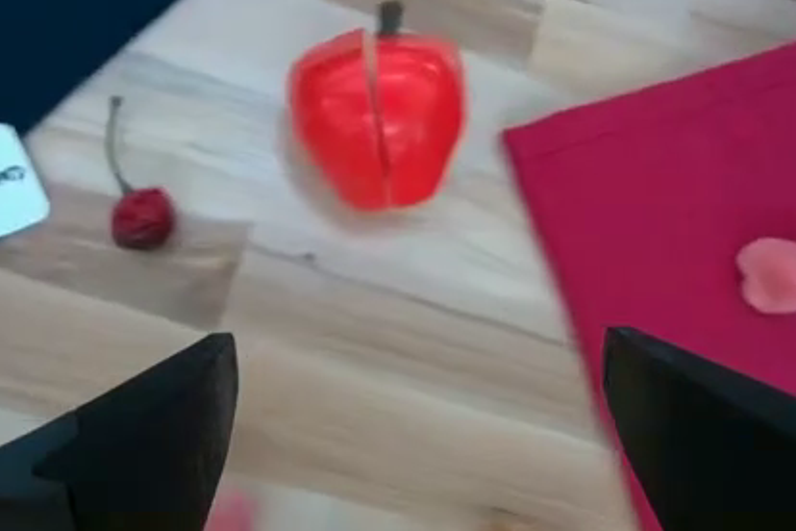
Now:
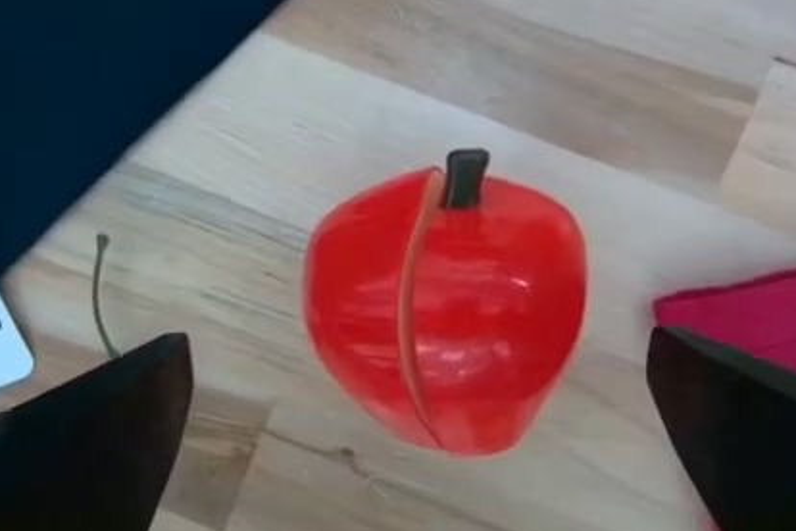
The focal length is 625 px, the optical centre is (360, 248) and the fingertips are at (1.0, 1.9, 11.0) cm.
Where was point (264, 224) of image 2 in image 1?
[237, 92]
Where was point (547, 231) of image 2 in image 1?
[441, 55]
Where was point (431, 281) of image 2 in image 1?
[379, 79]
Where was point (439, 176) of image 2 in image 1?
[369, 28]
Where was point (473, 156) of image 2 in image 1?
[395, 4]
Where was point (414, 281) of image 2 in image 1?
[370, 78]
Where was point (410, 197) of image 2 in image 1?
[357, 39]
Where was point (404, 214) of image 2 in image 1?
[356, 46]
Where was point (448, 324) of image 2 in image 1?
[392, 106]
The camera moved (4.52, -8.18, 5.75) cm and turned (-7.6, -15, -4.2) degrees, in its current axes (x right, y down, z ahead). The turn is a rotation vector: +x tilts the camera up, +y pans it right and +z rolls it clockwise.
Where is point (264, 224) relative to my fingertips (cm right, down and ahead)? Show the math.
Same point in image 1: (237, 92)
Lens distortion: small
With the camera's turn undone = (237, 92) rotated by (7.6, 15, 4.2) degrees = (416, 0)
Parallax in y = 0 − 224 = -224 px
Pixels from centre = 0 − 248 = -248 px
Depth = (focal length × move down − pixels from centre × move ahead) ÷ parallax = (625 × (-8.18) − (-248) × 5.75) ÷ (-224) = (-5112.5 − (-1426)) ÷ (-224) = -3686.5 ÷ (-224) = 16.5 cm
Right of the camera = (x − centre x) × depth ÷ focal length = (264 − 360) × 16.5 ÷ 625 = -2.5 cm
Down from the camera = (y − centre y) × depth ÷ focal length = (224 − 248) × 16.5 ÷ 625 = -0.6 cm
Offset = (right, down, depth) − fingertips = (-2.5, -0.6, 16.5) − (1.0, 1.9, 11.0) = (-3.5, -2.5, 5.5) cm
If I closed now, would that point be between the fingertips? no
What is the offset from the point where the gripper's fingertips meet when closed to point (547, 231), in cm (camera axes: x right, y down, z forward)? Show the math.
Same point in image 1: (441, 55)
Lens distortion: small
With the camera's turn undone = (441, 55) rotated by (7.6, 15, 4.2) degrees = (647, -46)
Parallax in y = -46 − 231 = -277 px
Pixels from centre = -46 − 248 = -294 px
Depth = (focal length × move down − pixels from centre × move ahead) ÷ parallax = (625 × (-8.18) − (-294) × 5.75) ÷ (-277) = (-5112.5 − (-1690.5)) ÷ (-277) = -3422 ÷ (-277) = 12.4 cm
Right of the camera = (x − centre x) × depth ÷ focal length = (547 − 360) × 12.4 ÷ 625 = 3.7 cm
Down from the camera = (y − centre y) × depth ÷ focal length = (231 − 248) × 12.4 ÷ 625 = -0.3 cm
Offset = (right, down, depth) − fingertips = (3.7, -0.3, 12.4) − (1.0, 1.9, 11.0) = (2.7, -2.2, 1.4) cm
If I closed now, would that point be between the fingertips? no
